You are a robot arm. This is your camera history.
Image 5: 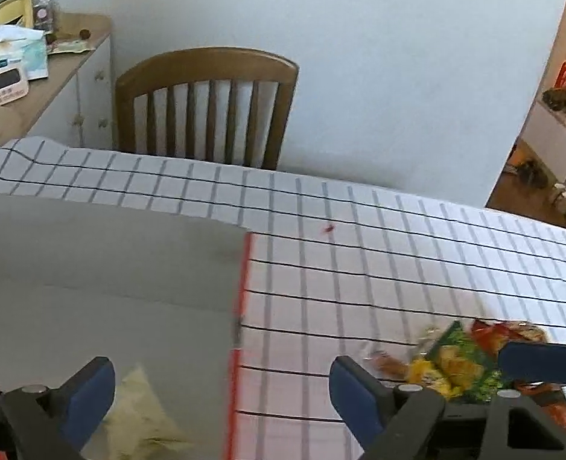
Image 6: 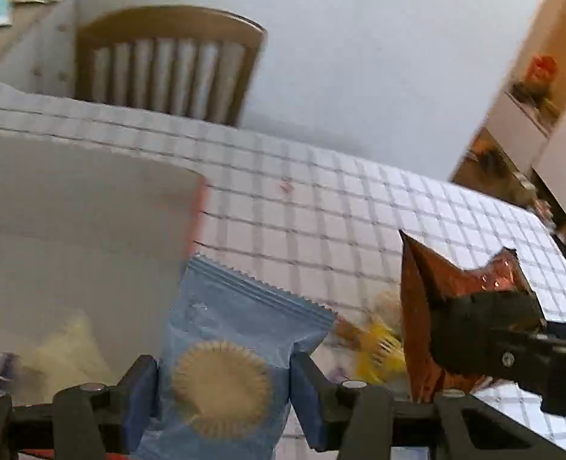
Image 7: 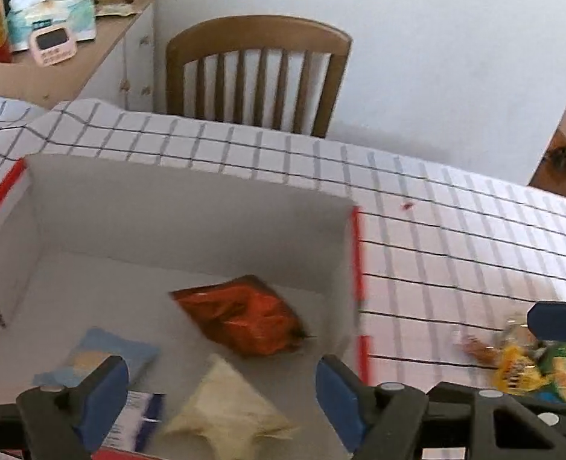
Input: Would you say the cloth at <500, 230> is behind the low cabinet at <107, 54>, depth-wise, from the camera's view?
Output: No.
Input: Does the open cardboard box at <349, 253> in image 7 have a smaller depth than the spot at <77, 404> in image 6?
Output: No.
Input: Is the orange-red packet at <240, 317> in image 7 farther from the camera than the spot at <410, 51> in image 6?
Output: No.
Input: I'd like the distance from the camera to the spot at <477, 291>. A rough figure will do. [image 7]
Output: 454 millimeters.
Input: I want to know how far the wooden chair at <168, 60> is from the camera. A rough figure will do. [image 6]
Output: 969 millimeters.
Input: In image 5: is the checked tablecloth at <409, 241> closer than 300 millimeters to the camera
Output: No.
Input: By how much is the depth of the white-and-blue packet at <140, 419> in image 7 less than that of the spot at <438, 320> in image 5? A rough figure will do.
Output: 205 millimeters.
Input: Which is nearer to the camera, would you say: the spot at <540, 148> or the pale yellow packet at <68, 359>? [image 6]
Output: The pale yellow packet at <68, 359>.
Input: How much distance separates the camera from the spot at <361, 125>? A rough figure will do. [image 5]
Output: 1302 millimeters.
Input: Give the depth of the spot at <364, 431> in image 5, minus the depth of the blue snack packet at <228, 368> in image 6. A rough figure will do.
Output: -21 millimeters.
